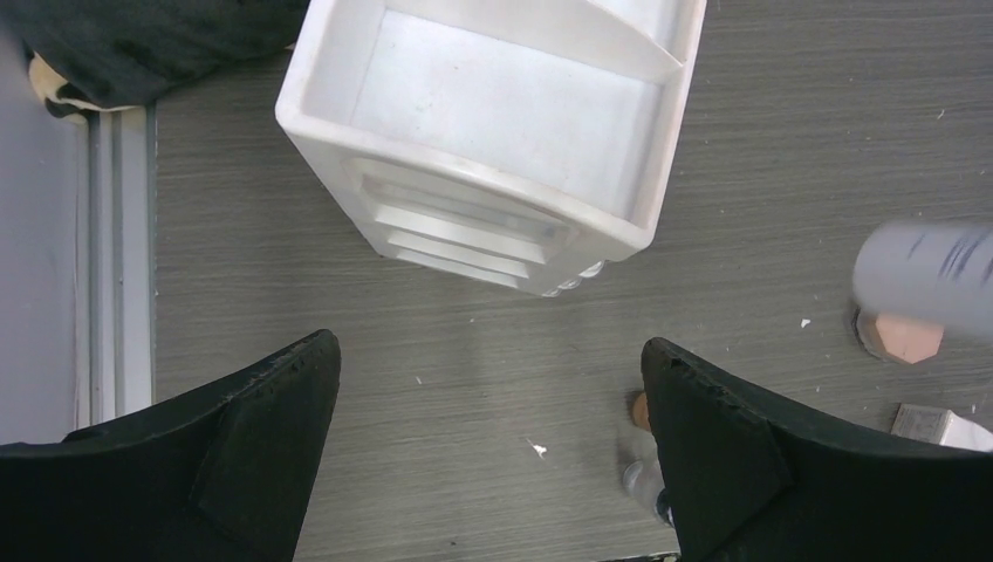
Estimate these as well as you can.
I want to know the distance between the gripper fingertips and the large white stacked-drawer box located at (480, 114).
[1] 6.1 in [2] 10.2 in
1
